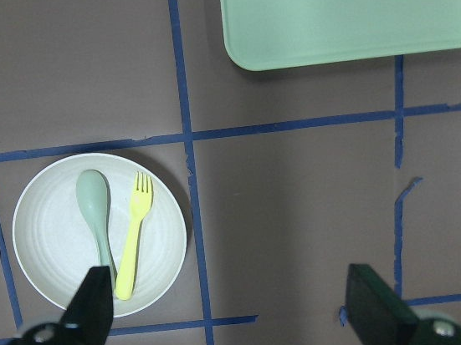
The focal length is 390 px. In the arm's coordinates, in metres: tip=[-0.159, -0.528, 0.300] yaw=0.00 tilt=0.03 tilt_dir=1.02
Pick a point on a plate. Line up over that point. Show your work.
Plate: pixel (54, 244)
Going straight down, the gripper lands at: (212, 168)
Error right in the picture ≈ -0.190 m
Error up in the picture ≈ -0.089 m
Picture right, in the arm's axes = (cos(yaw), sin(yaw)) = (cos(0.00), sin(0.00)) = (1.000, 0.000)
Picture up, in the arm's axes = (-sin(yaw), cos(yaw)) = (0.000, 1.000)
Move = error right × picture right + error up × picture up = -0.190 × (1.000, 0.000) + (-0.089) × (0.000, 1.000) = (-0.190, -0.089) m
Target = tip + move = (-0.159, -0.528) + (-0.190, -0.089) = (-0.349, -0.617) m
Length of the move = √((-0.190)² + (-0.089)²) = 0.210 m
Lined up already (within 0.02 m)? 0.210 ≥ 0.02, so no
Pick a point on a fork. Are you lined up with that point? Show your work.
Fork: pixel (141, 194)
Going straight down, the gripper lands at: (212, 168)
Error right in the picture ≈ -0.081 m
Error up in the picture ≈ -0.028 m
Picture right, in the arm's axes = (cos(yaw), sin(yaw)) = (cos(0.00), sin(0.00)) = (1.000, 0.000)
Picture up, in the arm's axes = (-sin(yaw), cos(yaw)) = (0.000, 1.000)
Move = error right × picture right + error up × picture up = -0.081 × (1.000, 0.000) + (-0.028) × (0.000, 1.000) = (-0.081, -0.028) m
Target = tip + move = (-0.159, -0.528) + (-0.081, -0.028) = (-0.240, -0.556) m
Length of the move = √((-0.081)² + (-0.028)²) = 0.086 m
Lined up (within 0.02 m)? 0.086 ≥ 0.02, so no
